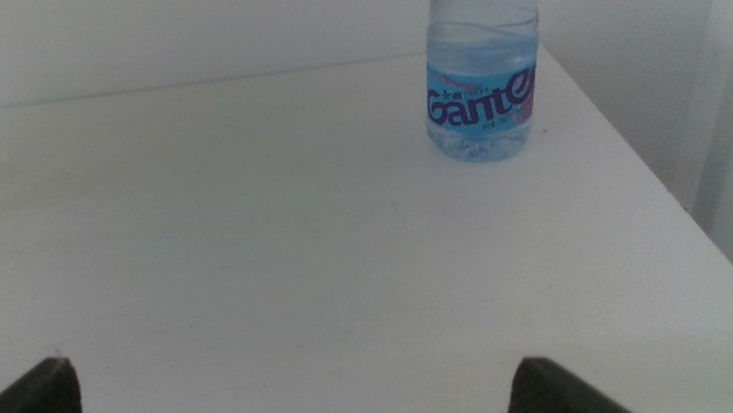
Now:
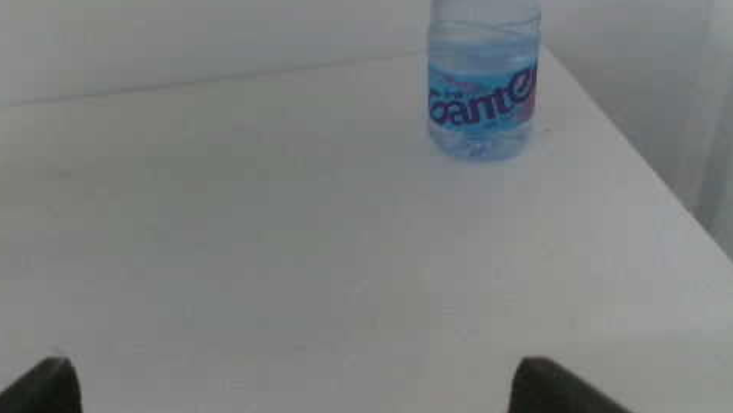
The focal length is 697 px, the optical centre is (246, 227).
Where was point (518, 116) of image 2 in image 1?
[517, 117]
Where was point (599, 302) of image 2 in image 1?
[597, 302]
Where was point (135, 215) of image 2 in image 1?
[135, 216]
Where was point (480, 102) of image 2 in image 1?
[478, 103]
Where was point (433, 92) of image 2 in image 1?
[432, 92]
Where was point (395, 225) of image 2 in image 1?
[394, 225]
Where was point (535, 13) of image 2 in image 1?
[534, 14]
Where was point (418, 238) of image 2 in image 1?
[417, 239]
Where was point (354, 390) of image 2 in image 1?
[354, 389]
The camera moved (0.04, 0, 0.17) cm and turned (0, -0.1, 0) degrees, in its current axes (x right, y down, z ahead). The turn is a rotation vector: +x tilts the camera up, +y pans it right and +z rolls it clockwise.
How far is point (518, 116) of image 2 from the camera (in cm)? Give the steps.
In image 1: (517, 117)
Lens distortion: small
Corrected for the turn = (517, 117) rotated by (0, 0.1, 0) degrees = (518, 117)
Disparity in y = 117 - 116 = 1 px, too small to triangulate
Estimated depth ~ 42.9 cm
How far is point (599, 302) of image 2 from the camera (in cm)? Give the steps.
In image 1: (597, 302)
Lens distortion: small
Corrected for the turn = (597, 302) rotated by (0, 0.1, 0) degrees = (599, 302)
Disparity in x = 599 - 599 = 0 px, too small to triangulate
Estimated depth ~ 33.1 cm
